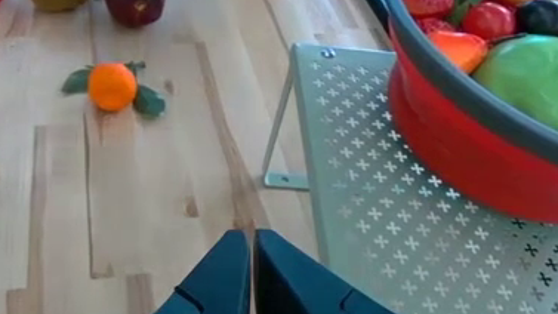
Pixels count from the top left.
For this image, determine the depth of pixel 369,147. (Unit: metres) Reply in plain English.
In camera coordinates, pixel 369,147 has a depth of 0.280 metres.

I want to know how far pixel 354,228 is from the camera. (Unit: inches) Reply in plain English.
The camera is separated from pixel 354,228 by 9.5 inches.

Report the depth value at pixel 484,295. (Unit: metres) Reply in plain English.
In camera coordinates, pixel 484,295 has a depth of 0.232 metres.

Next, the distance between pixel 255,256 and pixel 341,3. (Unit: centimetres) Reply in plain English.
The direct distance between pixel 255,256 and pixel 341,3 works out to 57.9 centimetres.

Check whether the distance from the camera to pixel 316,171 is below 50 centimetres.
yes

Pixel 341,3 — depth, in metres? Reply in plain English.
The z-distance from the camera to pixel 341,3 is 0.628 metres.

